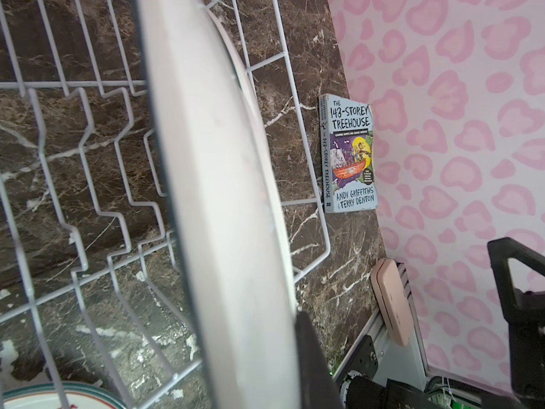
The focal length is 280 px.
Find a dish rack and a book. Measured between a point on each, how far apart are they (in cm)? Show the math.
Dish rack: at (131, 256), depth ≈ 26.7 cm
Book: at (346, 116), depth ≈ 52.4 cm
Offset across the image ≈ 31.5 cm
Depth offset = 52.4 − 26.7 = 25.7 cm
Straight-line distance = √(offset across the image² + depth offset²) = √(31.5² + 25.7²) = 40.7 cm
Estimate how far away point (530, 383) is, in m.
0.183
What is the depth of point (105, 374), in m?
0.244
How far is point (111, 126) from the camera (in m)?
0.266
